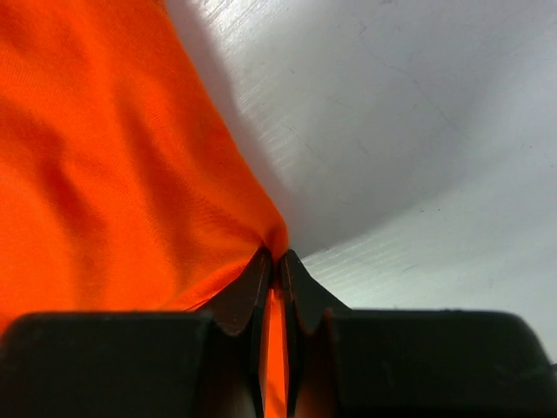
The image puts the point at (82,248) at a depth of 141 millimeters.
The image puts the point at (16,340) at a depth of 32 millimeters.
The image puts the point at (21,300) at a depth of 167 millimeters.
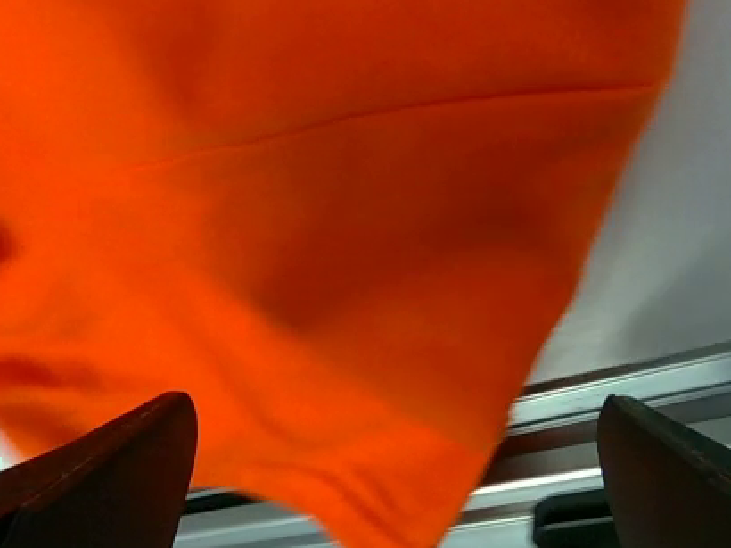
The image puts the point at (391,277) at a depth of 144 millimeters.
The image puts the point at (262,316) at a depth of 159 millimeters.
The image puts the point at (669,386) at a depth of 168 millimeters.
